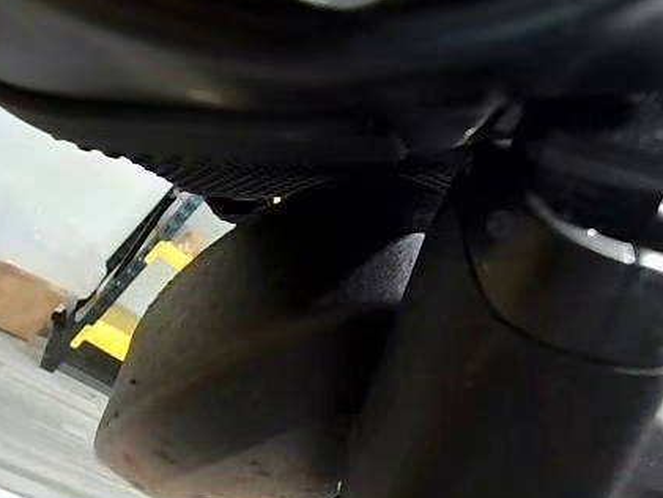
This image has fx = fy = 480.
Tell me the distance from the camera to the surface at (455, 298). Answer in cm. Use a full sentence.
The z-distance from the camera to the surface at (455, 298) is 7.0 centimeters.
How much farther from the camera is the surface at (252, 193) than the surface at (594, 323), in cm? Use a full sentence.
The surface at (252, 193) is farther from the camera than the surface at (594, 323) by 2.5 centimeters.
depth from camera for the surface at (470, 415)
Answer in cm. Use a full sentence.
The z-distance from the camera to the surface at (470, 415) is 7.3 centimeters.
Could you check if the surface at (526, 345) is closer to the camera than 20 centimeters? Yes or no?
Yes
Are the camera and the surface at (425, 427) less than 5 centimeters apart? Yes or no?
No
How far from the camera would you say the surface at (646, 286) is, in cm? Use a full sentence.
Relative to the camera, the surface at (646, 286) sits at a depth of 6.2 centimeters.
